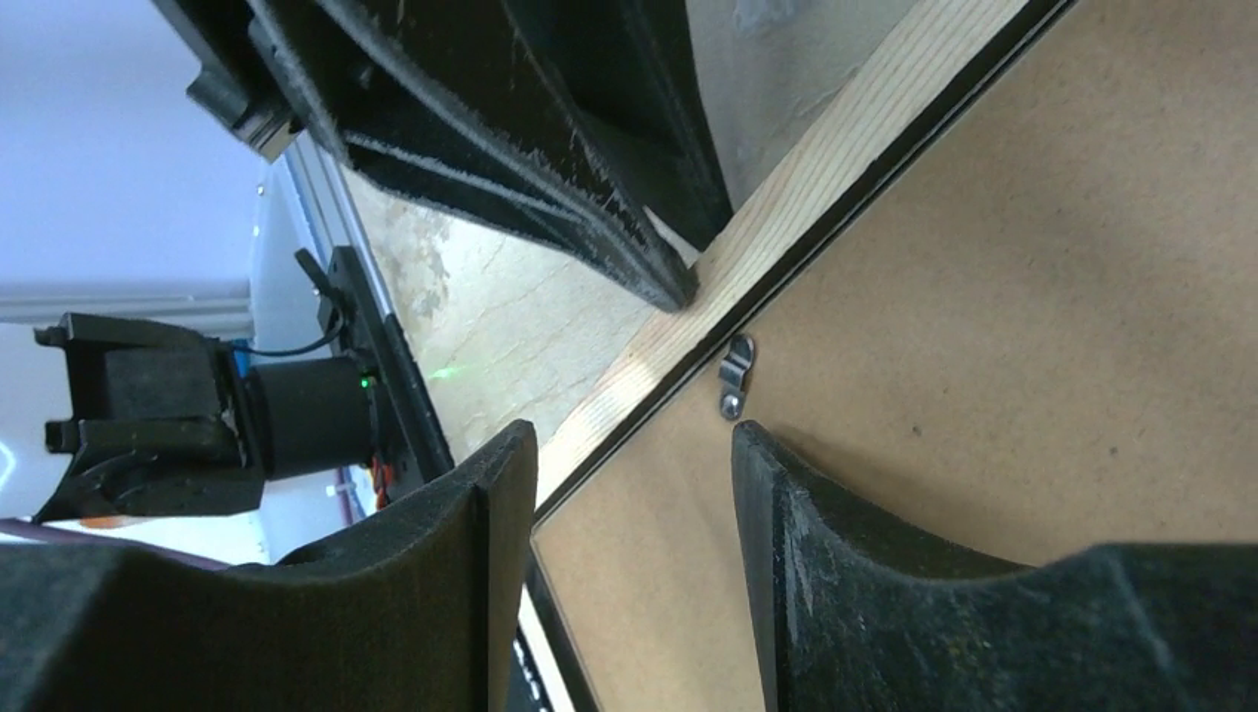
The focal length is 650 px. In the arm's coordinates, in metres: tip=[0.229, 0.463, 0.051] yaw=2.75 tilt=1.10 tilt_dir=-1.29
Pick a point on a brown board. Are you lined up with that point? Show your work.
Brown board: at (1006, 374)
Spot straight below the gripper: (716, 417)
Gap right in the picture ≈ 0.069 m
Gap up in the picture ≈ 0.019 m
Picture right, in the arm's axes = (cos(yaw), sin(yaw)) = (cos(2.75), sin(2.75)) = (-0.924, 0.382)
Picture up, in the arm's axes = (-sin(yaw), cos(yaw)) = (-0.382, -0.924)
Move = gap right × picture right + gap up × picture up = 0.069 × (-0.924, 0.382) + 0.019 × (-0.382, -0.924) = (-0.071, 0.009) m
Goal = tip + move = (0.229, 0.463) + (-0.071, 0.009) = (0.158, 0.472) m
Length of the move = √((-0.071)² + 0.009²) = 0.072 m
Lined up (within 0.02 m)? 0.072 ≥ 0.02, so no
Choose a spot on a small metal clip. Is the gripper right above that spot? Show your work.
Small metal clip: at (736, 364)
Spot straight below the gripper: (716, 417)
Gap right in the picture ≈ 0.009 m
Gap up in the picture ≈ 0.016 m
Picture right, in the arm's axes = (cos(yaw), sin(yaw)) = (cos(2.75), sin(2.75)) = (-0.924, 0.382)
Picture up, in the arm's axes = (-sin(yaw), cos(yaw)) = (-0.382, -0.924)
Move = gap right × picture right + gap up × picture up = 0.009 × (-0.924, 0.382) + 0.016 × (-0.382, -0.924) = (-0.014, -0.011) m
Goal = tip + move = (0.229, 0.463) + (-0.014, -0.011) = (0.215, 0.452) m
Length of the move = √((-0.014)² + (-0.011)²) = 0.018 m
Lined up (within 0.02 m)? 0.018 < 0.02, so yes
